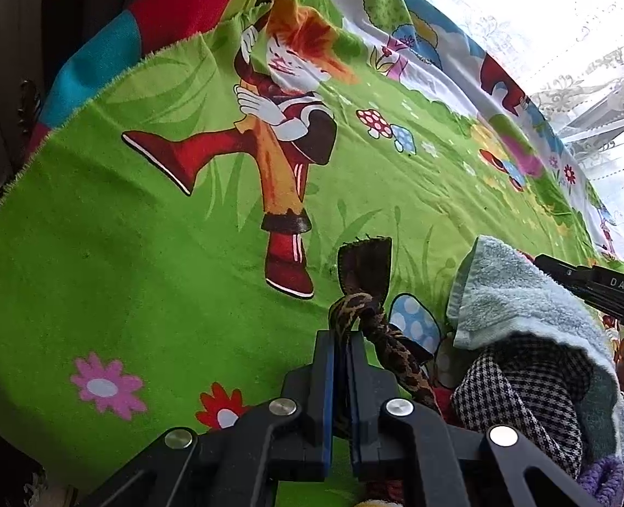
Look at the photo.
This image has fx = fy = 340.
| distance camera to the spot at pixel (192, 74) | 149 mm. |
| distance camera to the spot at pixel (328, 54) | 287 mm. |
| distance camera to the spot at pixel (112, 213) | 105 mm. |
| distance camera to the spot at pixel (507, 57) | 440 mm. |
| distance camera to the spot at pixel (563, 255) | 384 mm. |
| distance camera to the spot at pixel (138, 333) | 100 mm. |
